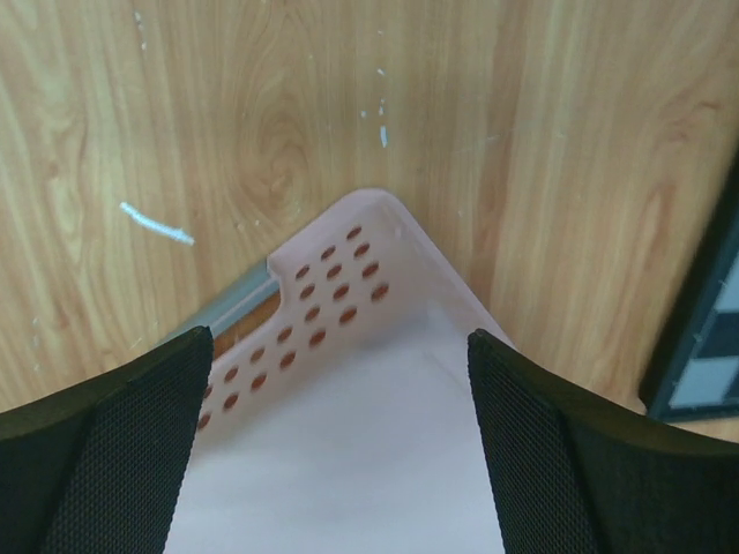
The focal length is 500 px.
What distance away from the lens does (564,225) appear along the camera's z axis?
25.5cm

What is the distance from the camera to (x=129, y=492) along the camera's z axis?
96 mm

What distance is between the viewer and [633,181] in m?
0.250

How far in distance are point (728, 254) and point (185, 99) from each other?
27.3 cm

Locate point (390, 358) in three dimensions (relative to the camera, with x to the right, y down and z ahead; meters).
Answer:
(0.007, 0.027, 0.168)

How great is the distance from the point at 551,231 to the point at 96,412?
22.6 cm

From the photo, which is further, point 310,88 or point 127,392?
point 310,88

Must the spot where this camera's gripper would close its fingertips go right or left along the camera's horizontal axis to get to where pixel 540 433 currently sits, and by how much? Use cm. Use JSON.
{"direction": "right", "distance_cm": 4.1}

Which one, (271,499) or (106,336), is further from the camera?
(106,336)

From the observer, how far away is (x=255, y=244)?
0.753 ft

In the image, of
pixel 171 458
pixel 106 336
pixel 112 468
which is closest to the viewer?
pixel 112 468

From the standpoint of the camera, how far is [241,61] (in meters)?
0.191

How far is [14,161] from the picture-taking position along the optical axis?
192 millimetres

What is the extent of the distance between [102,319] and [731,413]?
381mm

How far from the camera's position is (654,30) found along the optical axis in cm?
21.5

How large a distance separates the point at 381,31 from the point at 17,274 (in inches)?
7.40

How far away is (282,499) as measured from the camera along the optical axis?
19.3cm

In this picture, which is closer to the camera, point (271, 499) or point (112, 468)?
point (112, 468)

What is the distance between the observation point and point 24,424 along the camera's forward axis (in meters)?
0.076

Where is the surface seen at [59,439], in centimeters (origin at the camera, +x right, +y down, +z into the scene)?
(-4.7, 2.4, 7.3)

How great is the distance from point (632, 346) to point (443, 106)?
198 mm

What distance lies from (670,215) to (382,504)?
0.208 m

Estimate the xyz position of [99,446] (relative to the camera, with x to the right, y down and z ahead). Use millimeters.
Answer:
(-47, 29, 85)

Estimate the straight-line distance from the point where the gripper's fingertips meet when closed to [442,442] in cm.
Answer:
7.1

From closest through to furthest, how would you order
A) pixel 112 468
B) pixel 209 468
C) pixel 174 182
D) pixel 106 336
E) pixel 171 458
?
pixel 112 468, pixel 171 458, pixel 209 468, pixel 174 182, pixel 106 336

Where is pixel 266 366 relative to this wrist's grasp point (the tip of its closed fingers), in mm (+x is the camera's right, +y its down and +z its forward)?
(-31, 16, 43)

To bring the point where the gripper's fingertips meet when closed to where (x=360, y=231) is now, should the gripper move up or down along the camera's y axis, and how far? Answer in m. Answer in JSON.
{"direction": "up", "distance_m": 0.038}
